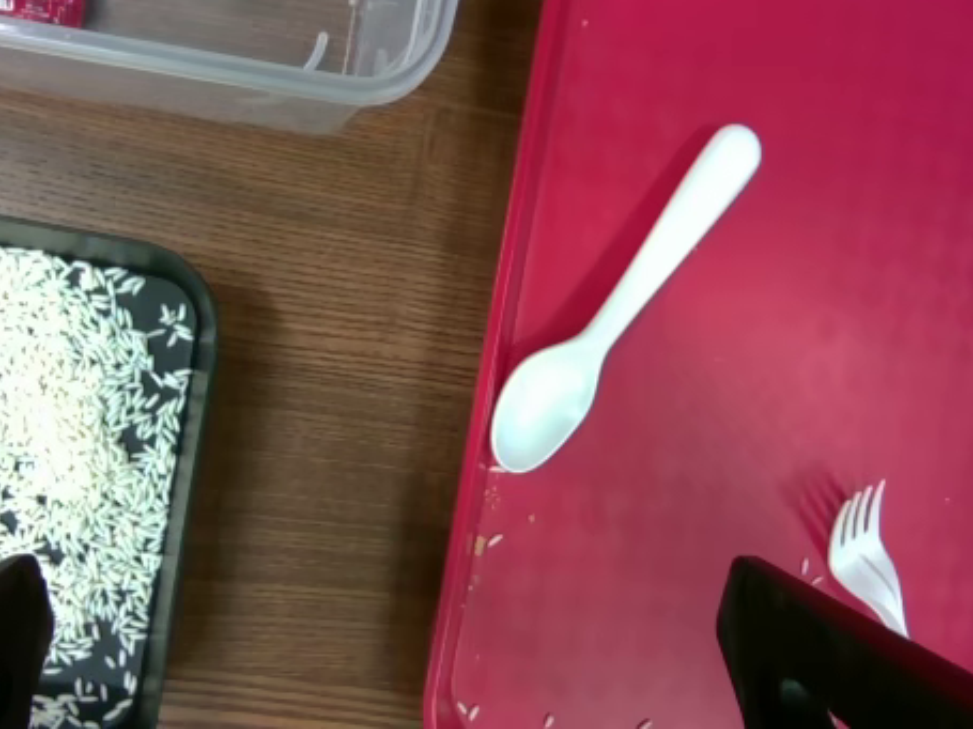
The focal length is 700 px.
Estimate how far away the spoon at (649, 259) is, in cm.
26.8
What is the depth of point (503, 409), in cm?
25.9
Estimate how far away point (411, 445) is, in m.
0.263
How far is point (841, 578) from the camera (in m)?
0.298
